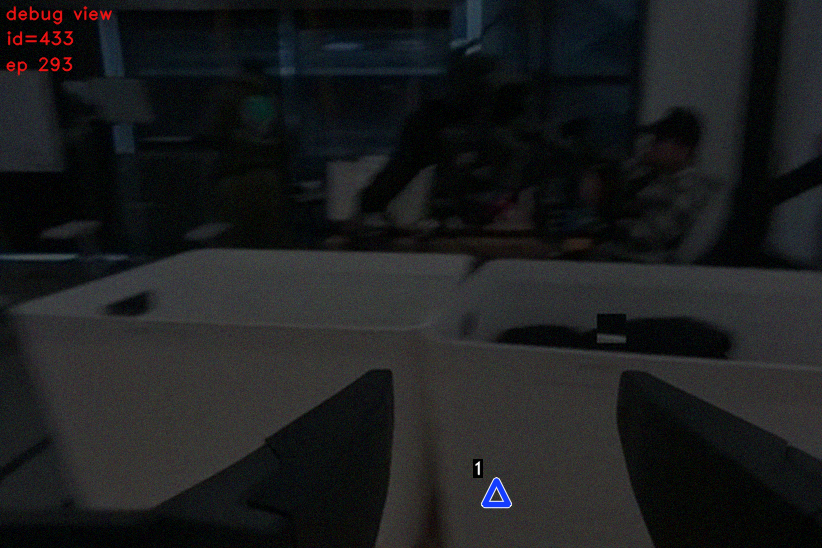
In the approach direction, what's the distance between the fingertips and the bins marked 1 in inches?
~10.9 inches.
